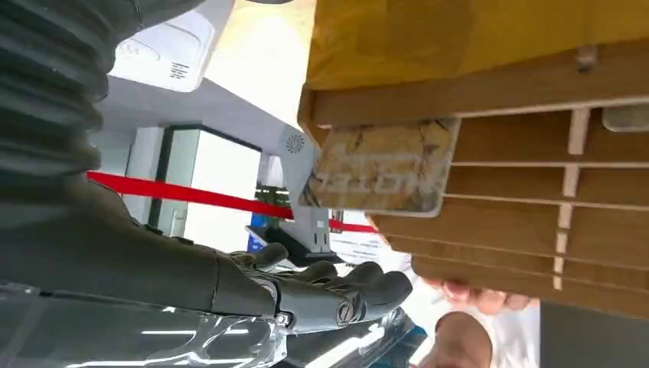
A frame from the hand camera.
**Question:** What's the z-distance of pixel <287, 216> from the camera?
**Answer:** 158.8 centimetres

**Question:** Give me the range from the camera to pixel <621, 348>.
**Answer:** 28.0 centimetres

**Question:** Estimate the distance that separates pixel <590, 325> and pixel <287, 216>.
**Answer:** 135.4 centimetres

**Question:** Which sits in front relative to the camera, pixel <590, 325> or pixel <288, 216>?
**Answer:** pixel <590, 325>

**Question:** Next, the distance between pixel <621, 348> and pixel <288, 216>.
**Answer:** 138.5 centimetres

